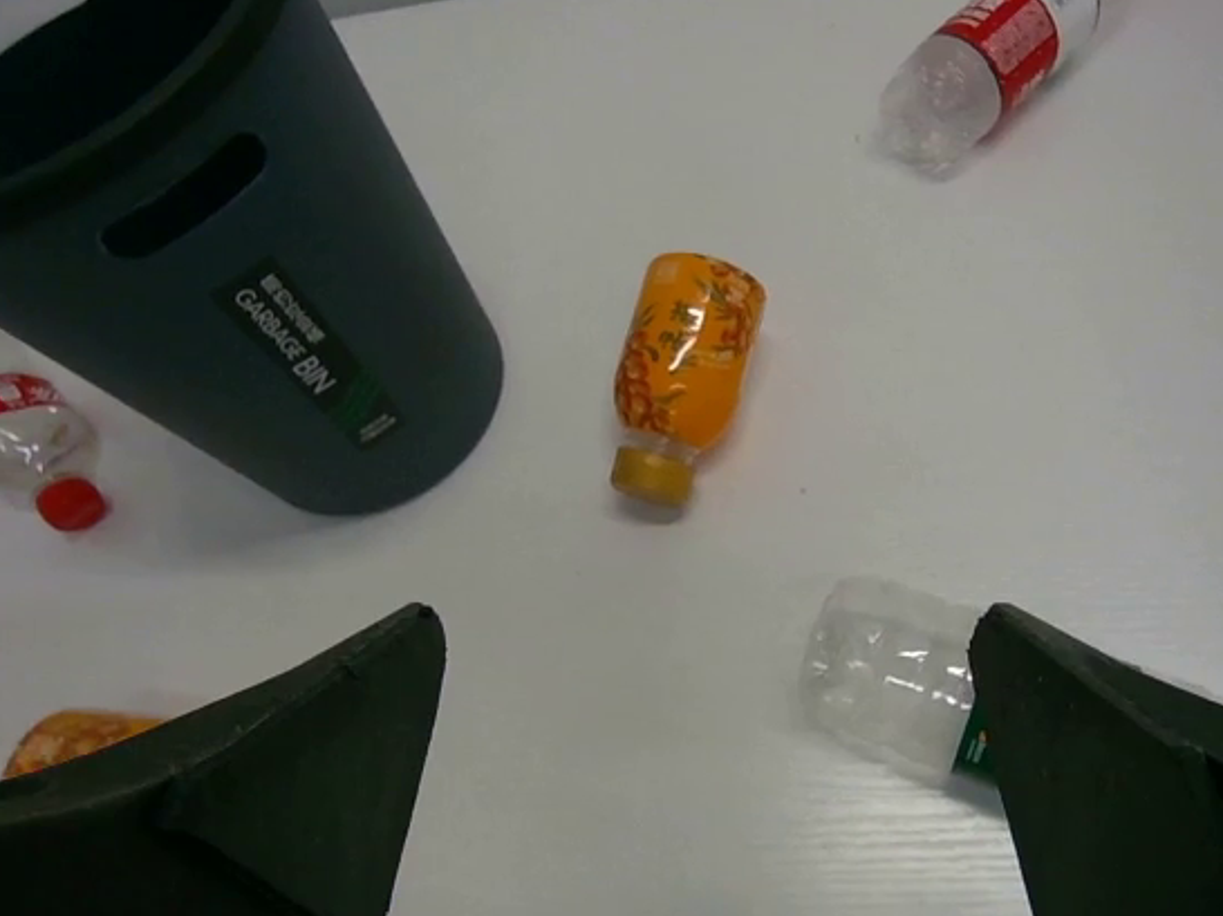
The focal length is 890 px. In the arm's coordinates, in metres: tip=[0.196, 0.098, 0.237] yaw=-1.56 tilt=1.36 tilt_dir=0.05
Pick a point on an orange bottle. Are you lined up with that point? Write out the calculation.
Orange bottle: at (697, 312)
Going straight down, the gripper lands at: (829, 832)
Gap right in the image ~ -0.040 m
Gap up in the image ~ 0.222 m
Image right, in the arm's axes = (cos(yaw), sin(yaw)) = (cos(-1.56), sin(-1.56)) = (0.011, -1.000)
Image up, in the arm's axes = (-sin(yaw), cos(yaw)) = (1.000, 0.011)
Move = gap right * image right + gap up * image up = -0.040 * (0.011, -1.000) + 0.222 * (1.000, 0.011) = (0.222, 0.042) m
New position = tip + move = (0.196, 0.098) + (0.222, 0.042) = (0.418, 0.140) m
Length of the move = sqrt(0.222**2 + 0.042**2) = 0.226 m
Lined up (within 0.02 m)? 0.226 >= 0.02, so no
